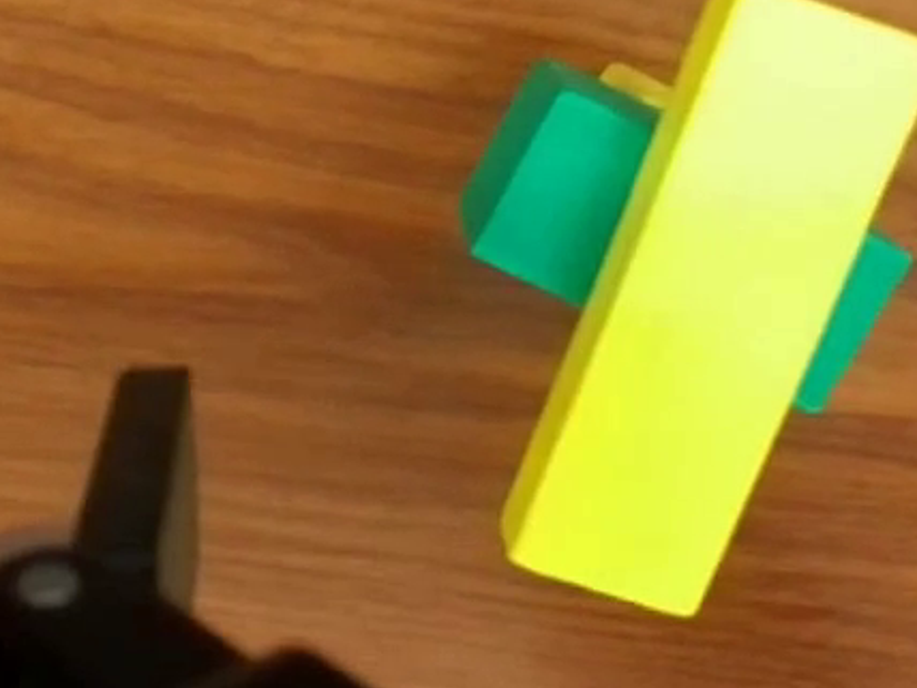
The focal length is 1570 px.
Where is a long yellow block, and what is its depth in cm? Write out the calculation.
Location: (802, 84)
Opposite edges: (595, 591), (832, 9)
Apparent size = √((832 − 595)² + (591 − 9)²) = 628 px
Real size ≈ 8.8 cm
Distance = focal length × real size / apparent size = 1570 × 8.8 / 628 = 22.0 cm
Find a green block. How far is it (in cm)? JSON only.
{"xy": [555, 174], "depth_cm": 23.1}
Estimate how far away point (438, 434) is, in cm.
30.5
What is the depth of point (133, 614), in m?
0.11
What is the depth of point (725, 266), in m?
0.21
